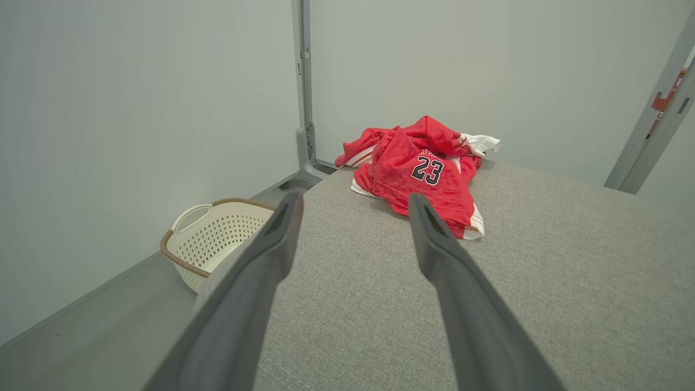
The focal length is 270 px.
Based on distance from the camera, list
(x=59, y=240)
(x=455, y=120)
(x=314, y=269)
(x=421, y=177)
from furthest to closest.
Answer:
(x=455, y=120), (x=59, y=240), (x=421, y=177), (x=314, y=269)

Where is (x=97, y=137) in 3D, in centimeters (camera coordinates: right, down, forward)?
(-47.6, -9.4, 48.7)

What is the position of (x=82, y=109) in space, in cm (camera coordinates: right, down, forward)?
(-47.8, -13.9, 45.7)

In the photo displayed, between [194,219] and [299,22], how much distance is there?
676 millimetres

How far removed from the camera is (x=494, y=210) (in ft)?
1.124

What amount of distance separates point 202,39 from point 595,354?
815 millimetres

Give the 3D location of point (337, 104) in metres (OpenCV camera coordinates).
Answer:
(-0.033, -0.306, 0.989)

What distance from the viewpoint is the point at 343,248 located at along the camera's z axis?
294 mm

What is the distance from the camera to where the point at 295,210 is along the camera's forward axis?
3.69 inches

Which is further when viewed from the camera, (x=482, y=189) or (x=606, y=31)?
(x=606, y=31)

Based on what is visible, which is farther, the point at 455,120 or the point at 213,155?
the point at 455,120

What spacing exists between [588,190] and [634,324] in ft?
0.857

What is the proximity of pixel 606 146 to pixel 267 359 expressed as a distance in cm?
85.4

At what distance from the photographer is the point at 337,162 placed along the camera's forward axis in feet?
1.593

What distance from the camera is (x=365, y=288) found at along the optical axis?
0.252 meters

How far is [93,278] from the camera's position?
1.769ft

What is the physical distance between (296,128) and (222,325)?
936 mm

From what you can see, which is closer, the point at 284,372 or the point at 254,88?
the point at 284,372

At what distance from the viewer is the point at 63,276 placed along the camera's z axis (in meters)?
0.493

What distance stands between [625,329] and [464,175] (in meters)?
0.233

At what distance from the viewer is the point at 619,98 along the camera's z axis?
1.907ft

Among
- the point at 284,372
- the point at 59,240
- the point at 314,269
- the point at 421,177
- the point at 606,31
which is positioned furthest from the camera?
the point at 606,31

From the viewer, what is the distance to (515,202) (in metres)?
0.361
